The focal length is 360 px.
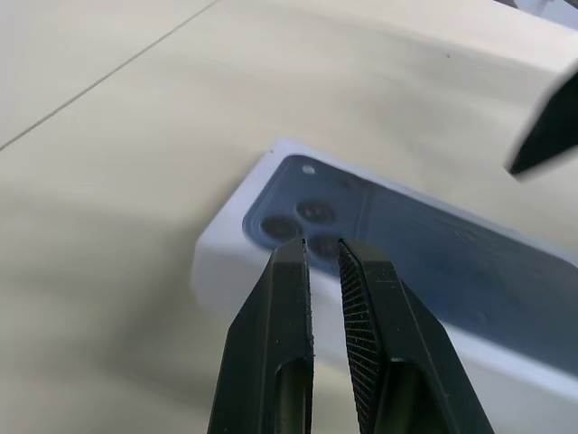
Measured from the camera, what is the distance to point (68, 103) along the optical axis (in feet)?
0.696

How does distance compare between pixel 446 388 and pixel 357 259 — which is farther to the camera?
pixel 357 259

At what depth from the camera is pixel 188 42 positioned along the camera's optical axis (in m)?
0.279

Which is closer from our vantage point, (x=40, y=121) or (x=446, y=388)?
(x=446, y=388)

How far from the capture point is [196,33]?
0.291 metres

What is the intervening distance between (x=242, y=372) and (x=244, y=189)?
0.100m

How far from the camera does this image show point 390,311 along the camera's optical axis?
6.6 cm

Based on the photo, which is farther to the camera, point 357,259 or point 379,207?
point 379,207

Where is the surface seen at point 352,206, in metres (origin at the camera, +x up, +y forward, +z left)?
(0.005, 0.155, -0.028)

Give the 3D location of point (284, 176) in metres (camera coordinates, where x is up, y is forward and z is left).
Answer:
(0.019, 0.160, 0.002)

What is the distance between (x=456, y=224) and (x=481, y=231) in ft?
0.045

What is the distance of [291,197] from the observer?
0.149 metres

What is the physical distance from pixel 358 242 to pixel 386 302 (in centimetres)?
2.4

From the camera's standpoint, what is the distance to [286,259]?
79 millimetres

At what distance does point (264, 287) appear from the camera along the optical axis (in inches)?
2.86

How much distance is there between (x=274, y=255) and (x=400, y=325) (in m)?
0.032

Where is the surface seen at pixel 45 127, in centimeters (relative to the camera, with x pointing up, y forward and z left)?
(5.1, 19.6, 13.5)

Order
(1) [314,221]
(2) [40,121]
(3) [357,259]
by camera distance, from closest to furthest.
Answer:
1. (3) [357,259]
2. (1) [314,221]
3. (2) [40,121]

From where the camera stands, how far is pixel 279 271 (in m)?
0.075

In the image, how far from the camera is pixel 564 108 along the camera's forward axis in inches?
5.76

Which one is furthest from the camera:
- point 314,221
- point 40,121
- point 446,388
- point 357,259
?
point 40,121

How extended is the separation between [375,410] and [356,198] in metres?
0.108

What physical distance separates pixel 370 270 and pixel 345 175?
0.346ft
